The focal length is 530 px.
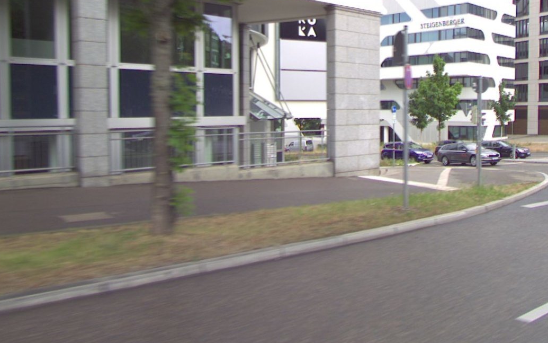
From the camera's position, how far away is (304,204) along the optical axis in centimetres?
956

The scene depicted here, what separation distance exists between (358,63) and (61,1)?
27.9 feet

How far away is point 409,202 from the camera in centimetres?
960

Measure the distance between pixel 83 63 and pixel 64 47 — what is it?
2097 millimetres

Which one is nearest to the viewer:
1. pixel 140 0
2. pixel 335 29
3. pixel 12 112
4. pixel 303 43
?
pixel 140 0

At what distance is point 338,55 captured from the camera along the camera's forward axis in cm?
1559

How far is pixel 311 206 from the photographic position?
9392mm

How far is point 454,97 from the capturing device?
4906 centimetres

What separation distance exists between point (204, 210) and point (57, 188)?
352cm

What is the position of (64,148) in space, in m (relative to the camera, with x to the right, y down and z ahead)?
(-4.32, -0.48, 11.16)

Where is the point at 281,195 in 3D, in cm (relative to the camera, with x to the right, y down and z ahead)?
(17, 48, 1131)

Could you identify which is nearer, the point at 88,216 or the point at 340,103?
the point at 88,216

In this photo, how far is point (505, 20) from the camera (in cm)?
7202

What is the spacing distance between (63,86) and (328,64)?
24.4 ft

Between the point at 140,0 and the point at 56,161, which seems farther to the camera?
the point at 56,161

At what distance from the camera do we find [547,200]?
37.2 ft

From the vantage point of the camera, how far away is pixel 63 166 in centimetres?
1120

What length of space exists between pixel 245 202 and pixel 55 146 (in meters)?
4.17

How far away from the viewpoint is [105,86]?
11368 millimetres

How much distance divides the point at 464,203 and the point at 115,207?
630 cm

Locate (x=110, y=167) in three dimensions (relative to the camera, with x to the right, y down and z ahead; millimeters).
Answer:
(-3563, -96, 11817)

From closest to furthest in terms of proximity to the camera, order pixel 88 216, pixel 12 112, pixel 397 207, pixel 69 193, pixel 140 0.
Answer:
pixel 140 0, pixel 88 216, pixel 397 207, pixel 69 193, pixel 12 112

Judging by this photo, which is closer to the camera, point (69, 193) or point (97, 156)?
point (69, 193)
